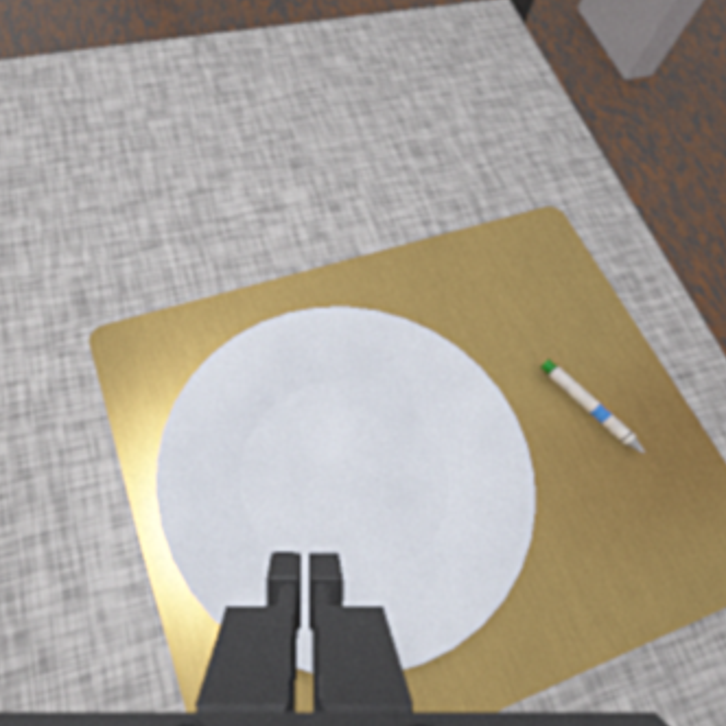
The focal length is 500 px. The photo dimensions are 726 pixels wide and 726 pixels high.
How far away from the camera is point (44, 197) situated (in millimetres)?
444

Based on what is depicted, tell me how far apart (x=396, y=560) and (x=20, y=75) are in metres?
0.58

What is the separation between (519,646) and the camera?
322 millimetres

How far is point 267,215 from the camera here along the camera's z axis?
0.47 metres

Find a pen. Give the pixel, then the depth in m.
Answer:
(591, 405), 0.414 m

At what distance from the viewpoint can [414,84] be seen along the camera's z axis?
0.58m

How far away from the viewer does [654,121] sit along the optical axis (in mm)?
2095

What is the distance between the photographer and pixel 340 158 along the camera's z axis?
0.52 m

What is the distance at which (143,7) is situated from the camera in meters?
2.00

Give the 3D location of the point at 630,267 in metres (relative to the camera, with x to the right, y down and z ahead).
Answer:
(0.238, -0.078, 0.506)

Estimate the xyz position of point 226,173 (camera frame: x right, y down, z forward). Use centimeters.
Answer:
(-13.1, -16.9, 48.8)

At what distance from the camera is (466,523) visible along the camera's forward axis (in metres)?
0.35

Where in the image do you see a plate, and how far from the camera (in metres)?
(348,475), 0.357 metres
